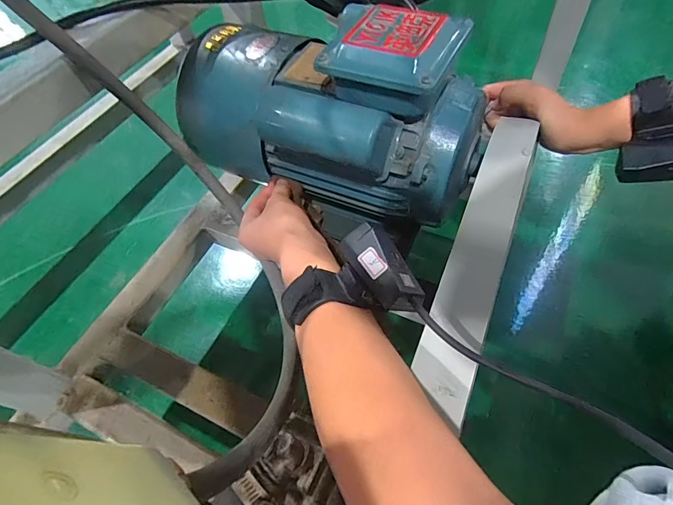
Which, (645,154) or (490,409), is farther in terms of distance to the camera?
(490,409)

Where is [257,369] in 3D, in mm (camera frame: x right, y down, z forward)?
(-114, 171, 584)

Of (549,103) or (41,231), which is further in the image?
(41,231)

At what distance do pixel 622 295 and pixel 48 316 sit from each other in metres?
0.95

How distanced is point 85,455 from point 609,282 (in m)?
0.71

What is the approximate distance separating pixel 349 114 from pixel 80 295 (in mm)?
635

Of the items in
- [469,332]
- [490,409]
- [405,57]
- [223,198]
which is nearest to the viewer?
[469,332]

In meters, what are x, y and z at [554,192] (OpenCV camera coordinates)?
(0.410, -0.113, 0.712)

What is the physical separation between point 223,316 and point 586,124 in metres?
0.55

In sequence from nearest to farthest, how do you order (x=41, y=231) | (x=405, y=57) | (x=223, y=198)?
(x=405, y=57)
(x=223, y=198)
(x=41, y=231)

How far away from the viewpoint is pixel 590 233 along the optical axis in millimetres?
657

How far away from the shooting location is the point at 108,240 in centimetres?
78.3

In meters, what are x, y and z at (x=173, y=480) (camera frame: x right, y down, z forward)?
(-0.057, 0.080, 0.143)

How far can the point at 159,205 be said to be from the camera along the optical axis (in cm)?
77.9

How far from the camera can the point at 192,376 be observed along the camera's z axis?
0.44 metres

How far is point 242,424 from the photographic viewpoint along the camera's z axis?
1.347ft

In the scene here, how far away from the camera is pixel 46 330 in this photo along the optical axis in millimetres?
675

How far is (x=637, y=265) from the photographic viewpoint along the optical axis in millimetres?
617

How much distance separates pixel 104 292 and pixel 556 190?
0.83m

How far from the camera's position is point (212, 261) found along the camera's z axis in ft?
2.34

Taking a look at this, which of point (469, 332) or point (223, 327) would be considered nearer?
point (469, 332)

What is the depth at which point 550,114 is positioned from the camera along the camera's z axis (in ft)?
1.20

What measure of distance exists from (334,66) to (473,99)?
12.9 cm
